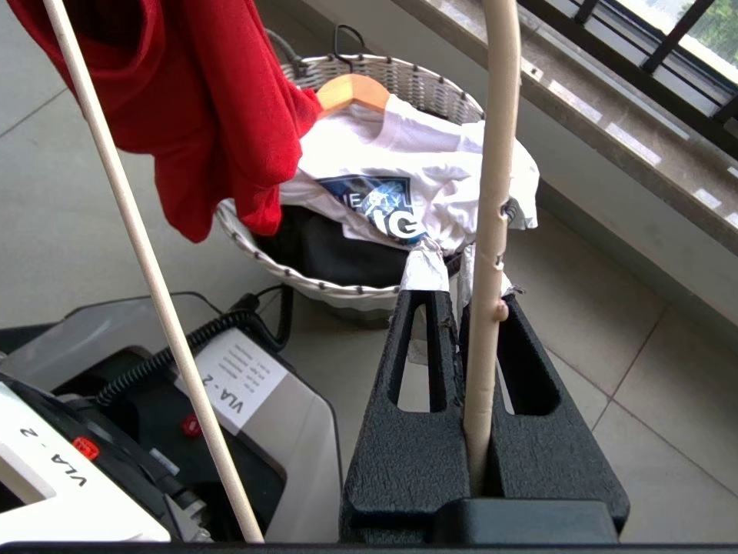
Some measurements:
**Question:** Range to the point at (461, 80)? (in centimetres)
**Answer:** 89.0 cm

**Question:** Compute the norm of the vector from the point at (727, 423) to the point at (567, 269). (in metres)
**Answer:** 0.421 m

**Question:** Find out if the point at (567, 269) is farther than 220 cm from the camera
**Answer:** No

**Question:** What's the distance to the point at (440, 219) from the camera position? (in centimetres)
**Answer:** 61.1 cm

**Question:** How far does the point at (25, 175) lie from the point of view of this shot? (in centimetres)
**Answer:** 98.2 cm

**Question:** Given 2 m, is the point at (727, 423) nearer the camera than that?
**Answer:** Yes

